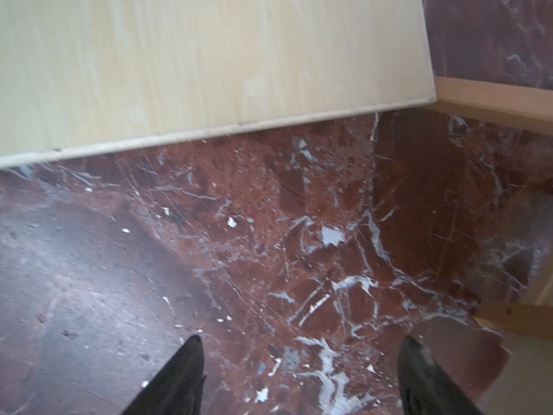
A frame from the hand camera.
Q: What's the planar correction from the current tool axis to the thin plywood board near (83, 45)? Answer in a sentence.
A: The offset is 0.097 m to the left and 0.085 m up.
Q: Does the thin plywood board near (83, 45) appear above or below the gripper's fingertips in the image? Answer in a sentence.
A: In the image, the thin plywood board near (83, 45) is above the gripper's fingertips.
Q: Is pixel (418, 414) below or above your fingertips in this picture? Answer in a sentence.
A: In the picture, pixel (418, 414) is below the fingertips.
